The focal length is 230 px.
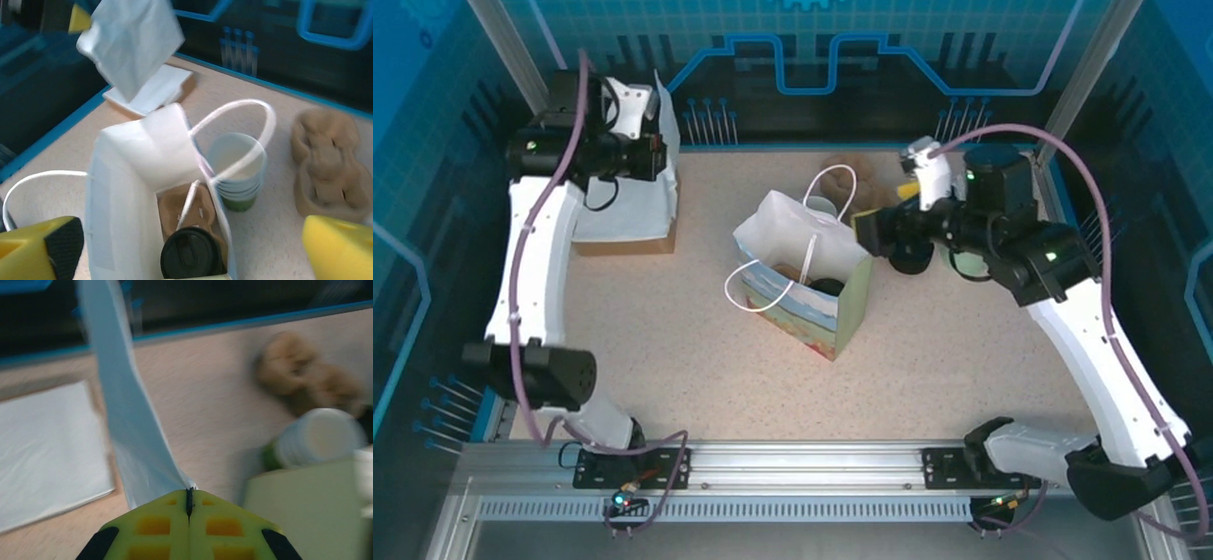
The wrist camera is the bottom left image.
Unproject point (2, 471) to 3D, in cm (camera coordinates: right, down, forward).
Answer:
(-27.5, 7.8, 33.5)

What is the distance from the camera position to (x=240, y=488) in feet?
1.438

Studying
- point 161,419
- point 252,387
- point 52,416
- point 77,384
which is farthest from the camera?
point 252,387

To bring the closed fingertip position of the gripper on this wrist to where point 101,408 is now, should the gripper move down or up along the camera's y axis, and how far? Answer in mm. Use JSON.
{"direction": "up", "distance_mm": 56}

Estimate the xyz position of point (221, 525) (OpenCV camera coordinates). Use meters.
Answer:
(0.011, 0.033, 0.071)

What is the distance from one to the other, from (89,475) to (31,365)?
0.293 metres

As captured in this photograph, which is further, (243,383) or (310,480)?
(243,383)

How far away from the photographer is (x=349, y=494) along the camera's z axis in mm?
195

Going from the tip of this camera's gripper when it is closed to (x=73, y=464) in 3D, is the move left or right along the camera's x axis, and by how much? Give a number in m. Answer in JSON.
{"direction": "left", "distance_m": 0.177}

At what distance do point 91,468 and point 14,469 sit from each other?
0.112 meters

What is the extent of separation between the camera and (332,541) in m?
0.195

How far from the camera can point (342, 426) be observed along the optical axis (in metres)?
0.324

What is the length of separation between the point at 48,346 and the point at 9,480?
289 millimetres

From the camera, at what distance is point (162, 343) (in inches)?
20.87

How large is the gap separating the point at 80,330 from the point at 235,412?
370 millimetres

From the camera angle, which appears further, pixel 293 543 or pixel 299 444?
pixel 299 444

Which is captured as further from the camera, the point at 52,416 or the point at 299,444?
the point at 52,416

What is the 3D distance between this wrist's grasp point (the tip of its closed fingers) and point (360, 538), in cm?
16.6

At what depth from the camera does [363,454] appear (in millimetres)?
196

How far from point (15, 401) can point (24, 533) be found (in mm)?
215

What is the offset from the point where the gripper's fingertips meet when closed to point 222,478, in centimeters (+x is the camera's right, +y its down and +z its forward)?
(6.8, 8.0, 34.7)

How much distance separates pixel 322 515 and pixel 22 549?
1.416 feet

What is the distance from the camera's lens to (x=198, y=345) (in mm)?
543

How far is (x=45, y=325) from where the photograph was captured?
43.3 cm

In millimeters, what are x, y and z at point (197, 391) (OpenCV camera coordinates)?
(24, -63, 499)

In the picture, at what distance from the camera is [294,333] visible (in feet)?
1.523

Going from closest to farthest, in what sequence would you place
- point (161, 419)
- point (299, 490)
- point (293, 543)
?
point (293, 543) → point (299, 490) → point (161, 419)
